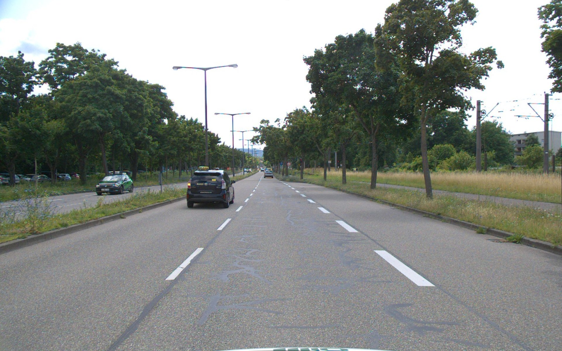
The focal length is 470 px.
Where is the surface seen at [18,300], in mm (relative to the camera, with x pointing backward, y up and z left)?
(-5615, -1450, 3174)

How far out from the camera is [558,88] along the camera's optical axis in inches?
410

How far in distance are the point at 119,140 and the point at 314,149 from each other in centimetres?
2637

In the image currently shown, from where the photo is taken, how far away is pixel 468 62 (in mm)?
21315

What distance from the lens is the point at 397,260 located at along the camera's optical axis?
8.48 m

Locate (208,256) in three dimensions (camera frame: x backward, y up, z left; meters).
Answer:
(-8.56, -1.45, 1.40)

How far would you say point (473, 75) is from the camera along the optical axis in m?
19.9

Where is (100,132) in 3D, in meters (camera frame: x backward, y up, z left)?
(-46.91, 3.80, 18.38)

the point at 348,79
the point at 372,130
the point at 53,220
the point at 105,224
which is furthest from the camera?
the point at 348,79

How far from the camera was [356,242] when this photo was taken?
10791 millimetres

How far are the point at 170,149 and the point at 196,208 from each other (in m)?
52.0

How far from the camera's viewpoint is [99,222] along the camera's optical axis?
43.4ft

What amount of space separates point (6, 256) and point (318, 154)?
59887 millimetres

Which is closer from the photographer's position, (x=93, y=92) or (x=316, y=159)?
(x=93, y=92)

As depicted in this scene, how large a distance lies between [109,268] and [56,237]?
3944 mm

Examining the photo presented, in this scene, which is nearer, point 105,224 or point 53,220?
point 53,220

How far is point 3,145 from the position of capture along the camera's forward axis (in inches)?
1716

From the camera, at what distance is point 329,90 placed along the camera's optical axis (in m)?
33.0

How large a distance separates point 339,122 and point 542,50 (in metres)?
37.5

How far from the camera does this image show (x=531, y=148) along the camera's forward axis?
7327 centimetres

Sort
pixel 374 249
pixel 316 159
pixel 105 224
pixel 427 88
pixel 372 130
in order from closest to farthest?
pixel 374 249 → pixel 105 224 → pixel 427 88 → pixel 372 130 → pixel 316 159

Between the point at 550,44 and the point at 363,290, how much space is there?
7600 millimetres

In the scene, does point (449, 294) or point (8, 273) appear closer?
point (449, 294)
